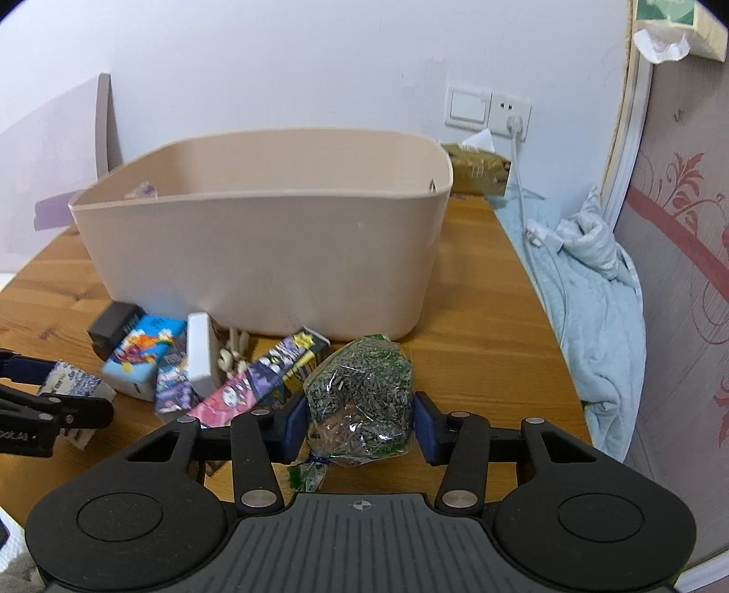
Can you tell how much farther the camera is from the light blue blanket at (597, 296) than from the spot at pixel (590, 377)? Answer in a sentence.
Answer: The extra depth of the light blue blanket at (597, 296) over the spot at pixel (590, 377) is 83 mm.
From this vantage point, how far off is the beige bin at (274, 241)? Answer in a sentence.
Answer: The beige bin at (274, 241) has a depth from the camera of 180 mm.
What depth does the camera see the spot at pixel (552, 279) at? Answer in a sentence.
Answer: The scene depth at the spot at pixel (552, 279) is 436 mm.
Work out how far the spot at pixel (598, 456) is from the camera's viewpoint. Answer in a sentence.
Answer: The depth of the spot at pixel (598, 456) is 63 mm.
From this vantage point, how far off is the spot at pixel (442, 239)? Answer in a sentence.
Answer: Measured from the camera, the spot at pixel (442, 239) is 377 mm away.
